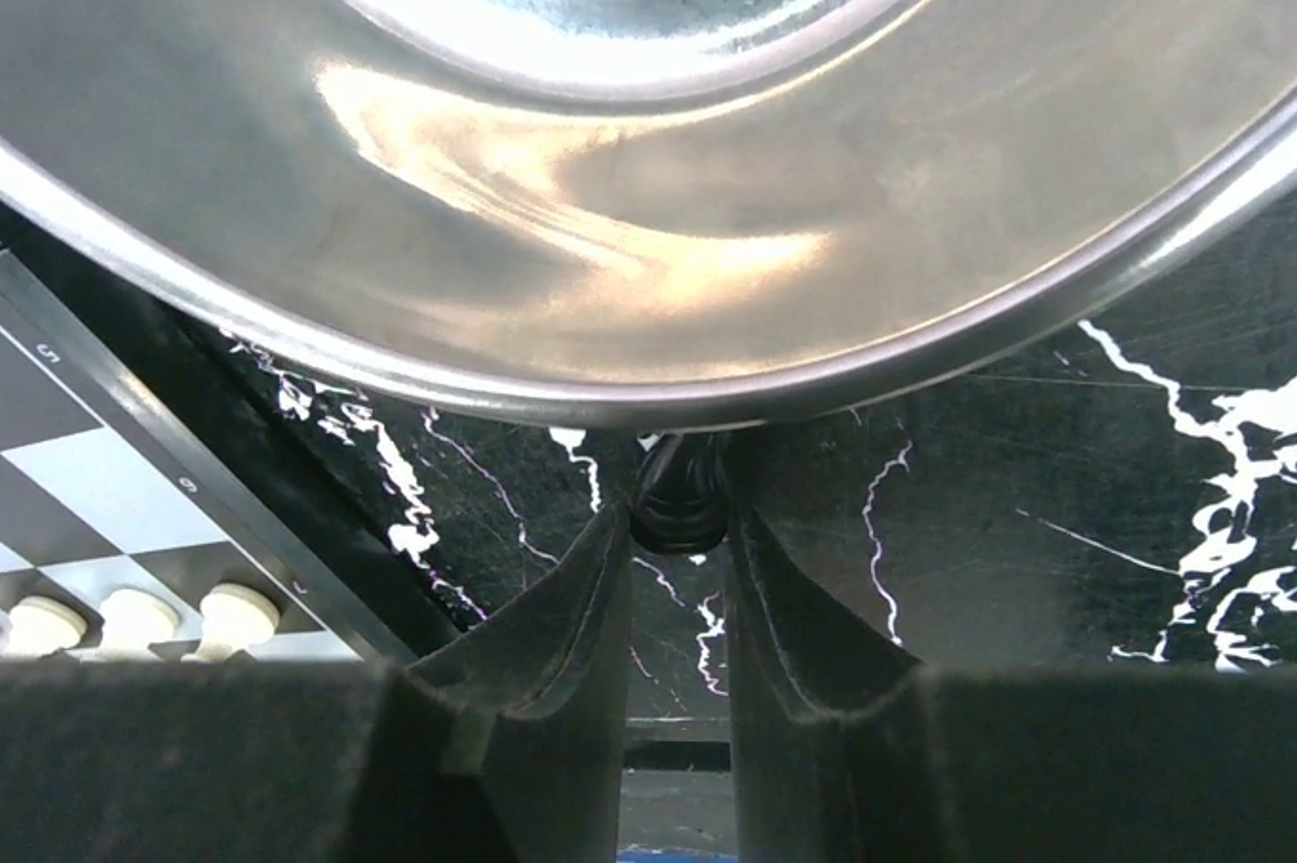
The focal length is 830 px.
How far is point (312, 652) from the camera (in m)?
0.187
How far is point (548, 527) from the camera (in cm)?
16.7
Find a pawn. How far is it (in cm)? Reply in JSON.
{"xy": [236, 611], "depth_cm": 17.3}
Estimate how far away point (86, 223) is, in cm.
7.9
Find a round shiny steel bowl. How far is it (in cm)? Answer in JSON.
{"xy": [657, 189], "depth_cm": 9.0}
